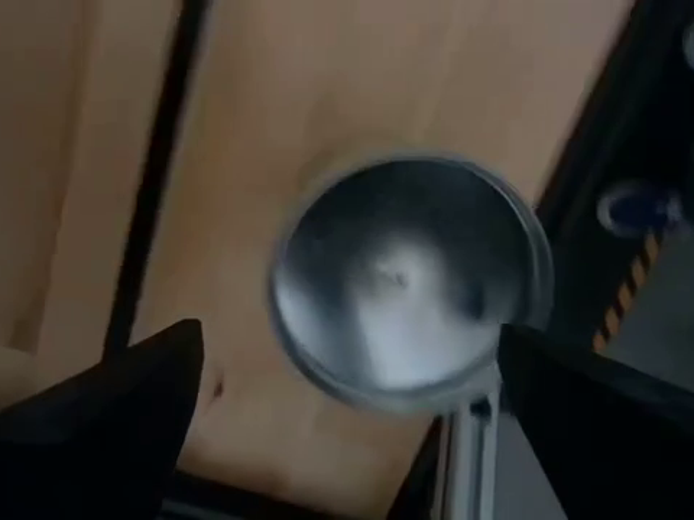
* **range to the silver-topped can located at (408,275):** 12.4 centimetres.
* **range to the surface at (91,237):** 20.5 centimetres.
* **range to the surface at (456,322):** 12.7 centimetres.
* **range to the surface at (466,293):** 12.5 centimetres.
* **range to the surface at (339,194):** 11.5 centimetres.
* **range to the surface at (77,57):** 18.4 centimetres.
